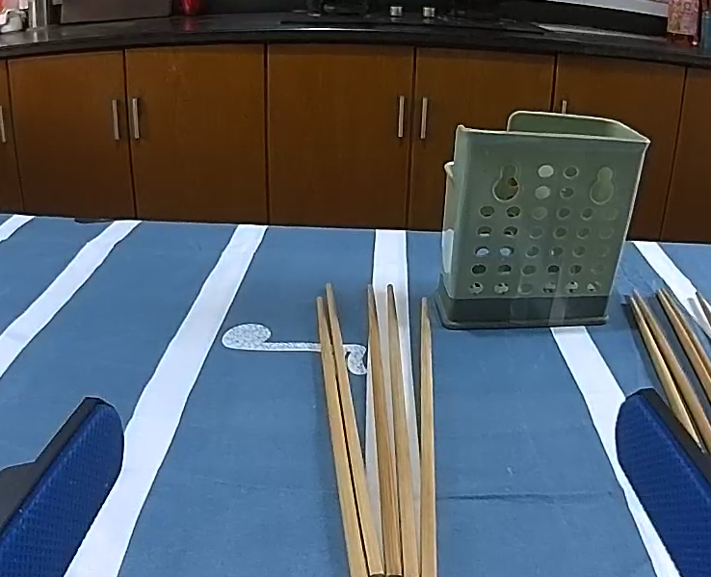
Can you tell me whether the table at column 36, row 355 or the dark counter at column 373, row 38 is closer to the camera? The table.
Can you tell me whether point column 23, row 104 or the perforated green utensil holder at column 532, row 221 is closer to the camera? The perforated green utensil holder at column 532, row 221.
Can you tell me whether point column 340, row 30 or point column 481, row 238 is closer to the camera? Point column 481, row 238.
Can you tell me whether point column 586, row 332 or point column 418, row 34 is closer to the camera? Point column 586, row 332.
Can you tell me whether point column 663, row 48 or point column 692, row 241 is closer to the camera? Point column 663, row 48.
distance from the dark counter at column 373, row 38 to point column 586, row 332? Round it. About 4 ft.
